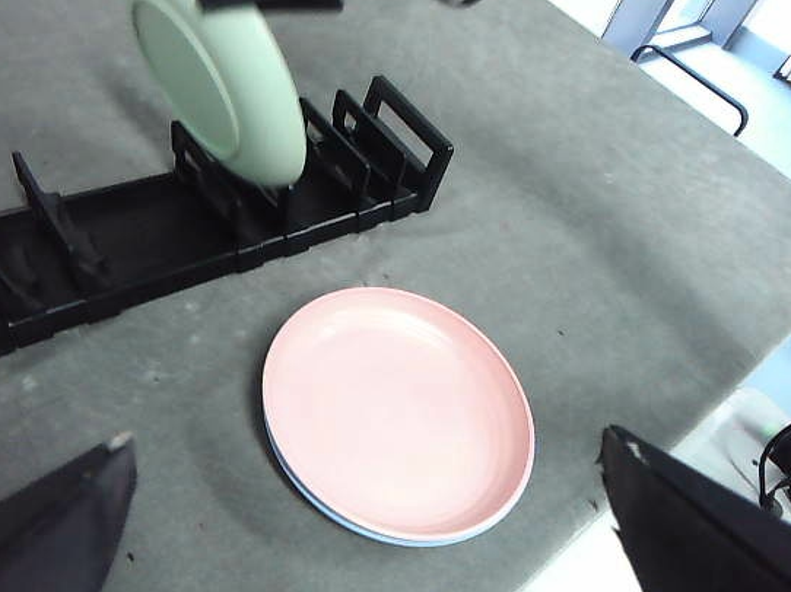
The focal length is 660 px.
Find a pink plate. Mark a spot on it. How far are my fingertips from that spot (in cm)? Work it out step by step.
Where the fingertips would meet: at (375, 449), depth ≈ 12.3 cm
Pink plate: at (399, 414), depth ≈ 48.6 cm
Forward = object depth - fingertip depth = 48.6 - 12.3 = 36.3 cm
Right of the fingertips ≈ 2.0 cm
Down from the fingertips ≈ 6.2 cm
Distance = √(forward² + right² + down²) = √(36.3² + 2.0² + 6.2²) = 36.9 cm
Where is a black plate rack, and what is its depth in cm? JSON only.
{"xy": [56, 264], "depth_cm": 50.1}
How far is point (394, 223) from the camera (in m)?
0.635
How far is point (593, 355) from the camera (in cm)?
58.9
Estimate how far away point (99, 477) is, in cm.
10.8
